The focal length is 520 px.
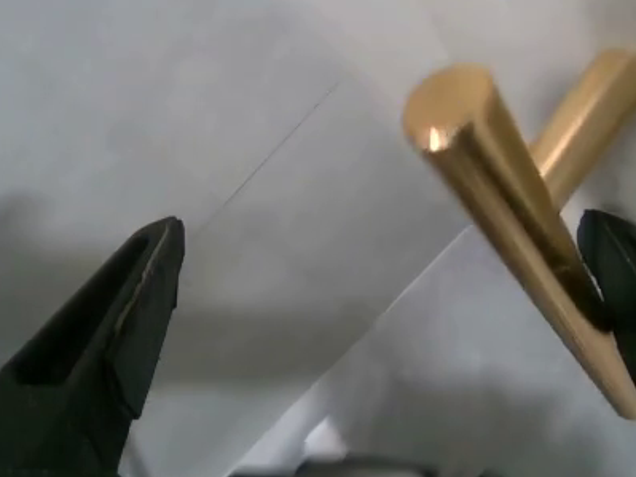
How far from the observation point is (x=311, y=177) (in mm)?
672

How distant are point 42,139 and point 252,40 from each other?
231 millimetres

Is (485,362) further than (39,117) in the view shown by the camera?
Yes

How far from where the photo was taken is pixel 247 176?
0.632 metres

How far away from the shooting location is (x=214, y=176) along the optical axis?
0.614m

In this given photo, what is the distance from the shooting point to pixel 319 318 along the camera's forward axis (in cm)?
82.6

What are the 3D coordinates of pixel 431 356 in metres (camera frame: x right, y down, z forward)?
(0.182, 0.190, 0.822)

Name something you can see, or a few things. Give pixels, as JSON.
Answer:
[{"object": "brass handle", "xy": [522, 230]}]

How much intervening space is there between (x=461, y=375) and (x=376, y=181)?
1.062ft

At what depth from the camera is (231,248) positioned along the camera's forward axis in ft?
2.246

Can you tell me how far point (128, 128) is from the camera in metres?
0.542

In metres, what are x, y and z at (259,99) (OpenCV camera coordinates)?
(-0.066, -0.155, 0.586)

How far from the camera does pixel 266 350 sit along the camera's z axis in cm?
82.3

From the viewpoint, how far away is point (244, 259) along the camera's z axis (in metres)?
0.704

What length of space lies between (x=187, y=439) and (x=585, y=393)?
64.2 cm

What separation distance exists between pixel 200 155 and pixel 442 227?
0.413m
